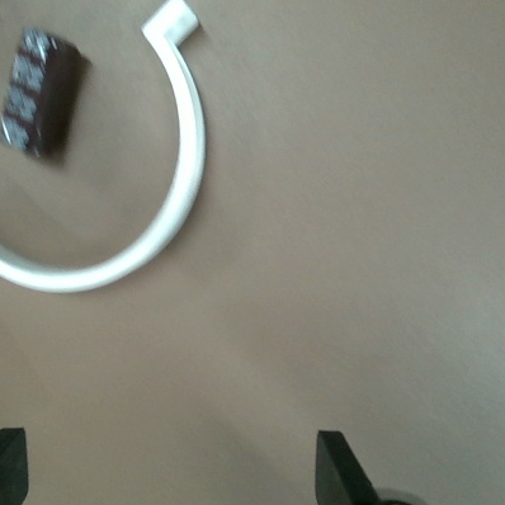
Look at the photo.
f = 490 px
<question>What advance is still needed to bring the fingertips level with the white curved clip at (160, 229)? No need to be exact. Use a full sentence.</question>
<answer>In the pointing direction, the distance still to close between the jaws and the white curved clip at (160, 229) is 4 in.</answer>
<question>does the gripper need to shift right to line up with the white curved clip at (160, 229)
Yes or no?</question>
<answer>no</answer>
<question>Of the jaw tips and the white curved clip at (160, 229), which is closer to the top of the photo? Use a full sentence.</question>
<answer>The white curved clip at (160, 229) is closer to the top edge than the jaw tips.</answer>
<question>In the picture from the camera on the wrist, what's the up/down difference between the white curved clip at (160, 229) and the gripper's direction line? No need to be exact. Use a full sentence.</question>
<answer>On the wrist cam picture, the white curved clip at (160, 229) is away from where the fingers aim, vertically, by 3 in up.</answer>
